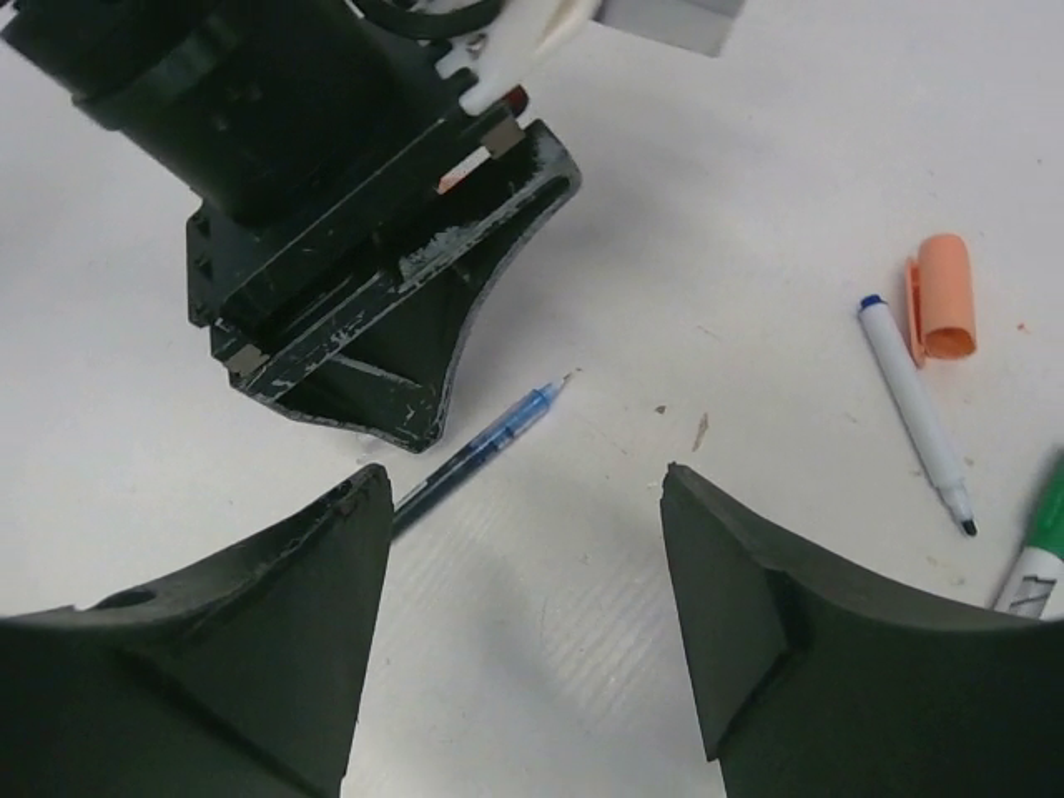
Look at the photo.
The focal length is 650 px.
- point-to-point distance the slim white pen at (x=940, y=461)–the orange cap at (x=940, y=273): 2.5 in
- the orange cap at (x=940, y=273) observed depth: 8.6 in
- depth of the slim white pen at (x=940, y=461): 8.1 in
